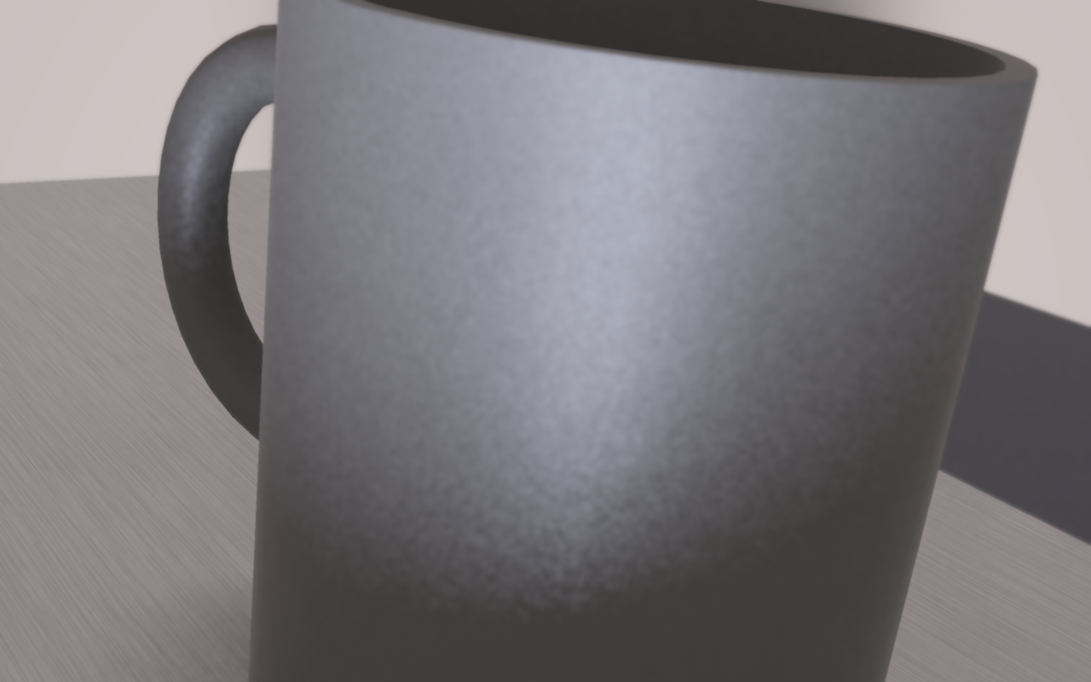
Query: Looking from the camera, how much further away is the spot at pixel <46, 309> than the mug @ <591, 328>? Round it.
Result: 16cm
Query: Depth of the spot at pixel <245, 420> from the viewer? Round it.
Result: 18cm
Query: Which is the more faraway one, the spot at pixel <512, 24> or the spot at pixel <426, 70>?
Result: the spot at pixel <512, 24>
Query: What's the depth of the spot at pixel <283, 5> in this frame? Round it.
Result: 12cm
